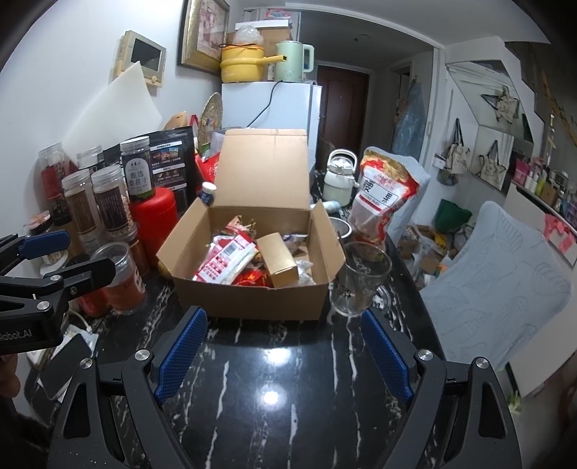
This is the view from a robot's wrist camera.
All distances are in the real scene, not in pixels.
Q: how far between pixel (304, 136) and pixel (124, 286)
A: 555mm
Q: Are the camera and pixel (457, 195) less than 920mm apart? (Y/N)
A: N
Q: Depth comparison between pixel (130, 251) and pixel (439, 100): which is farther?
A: pixel (439, 100)
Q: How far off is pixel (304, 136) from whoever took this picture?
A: 557mm
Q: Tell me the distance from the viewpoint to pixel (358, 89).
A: 2971mm
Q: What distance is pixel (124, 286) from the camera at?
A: 294mm
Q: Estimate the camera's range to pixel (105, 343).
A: 258mm
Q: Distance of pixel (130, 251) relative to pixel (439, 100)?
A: 2264mm
